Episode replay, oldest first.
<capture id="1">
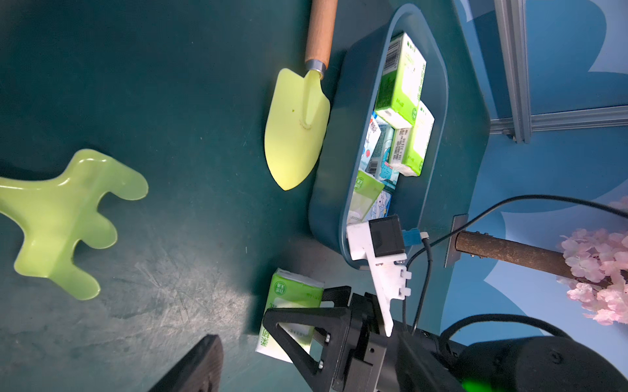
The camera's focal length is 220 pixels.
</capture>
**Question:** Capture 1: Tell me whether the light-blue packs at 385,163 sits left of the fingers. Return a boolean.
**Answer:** false

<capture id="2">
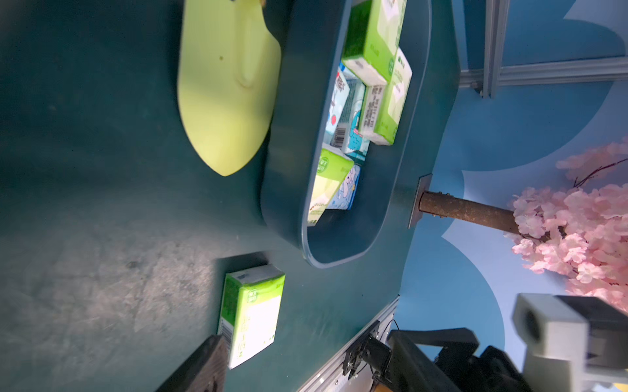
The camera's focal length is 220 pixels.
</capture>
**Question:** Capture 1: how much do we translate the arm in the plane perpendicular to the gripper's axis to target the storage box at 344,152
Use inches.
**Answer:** right: 1.3 in / up: 1.5 in

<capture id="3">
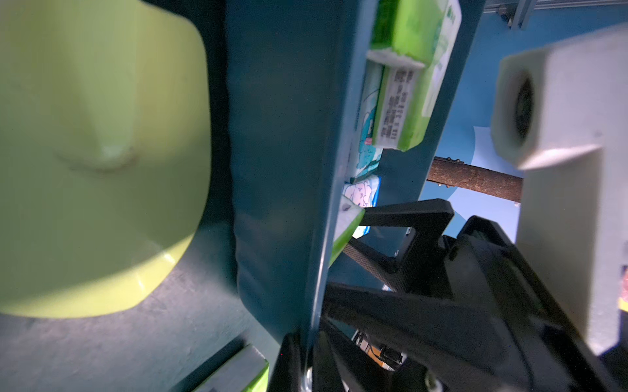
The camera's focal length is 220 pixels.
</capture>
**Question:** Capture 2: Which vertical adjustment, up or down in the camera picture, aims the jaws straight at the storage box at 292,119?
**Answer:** up

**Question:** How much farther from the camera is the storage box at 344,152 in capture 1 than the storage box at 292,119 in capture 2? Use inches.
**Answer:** 2.1 in

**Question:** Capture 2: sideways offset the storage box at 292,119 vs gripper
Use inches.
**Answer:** left: 0.5 in

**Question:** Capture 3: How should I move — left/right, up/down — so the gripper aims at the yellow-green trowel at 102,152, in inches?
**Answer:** left: 2.2 in / up: 2.9 in

